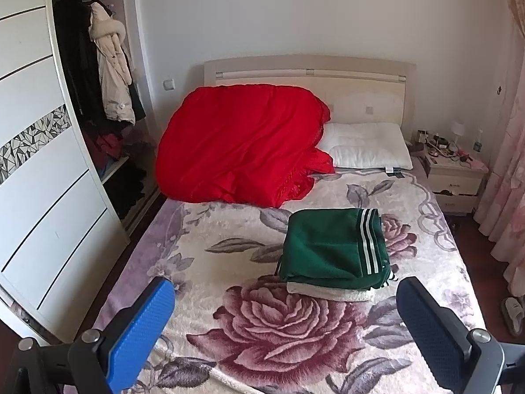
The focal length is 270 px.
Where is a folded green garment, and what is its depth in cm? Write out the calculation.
Position in the image: (334, 248)
Edges: (283, 246), (386, 250)
Apparent span = √((386 - 283)² + (250 - 246)²) = 103 px
True span ≈ 25.8 cm
Depth = focal length · true span / apparent span = 270 · 25.8 / 103 = 67.6 cm
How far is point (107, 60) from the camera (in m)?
1.035
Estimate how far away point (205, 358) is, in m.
0.581
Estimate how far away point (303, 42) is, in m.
1.317
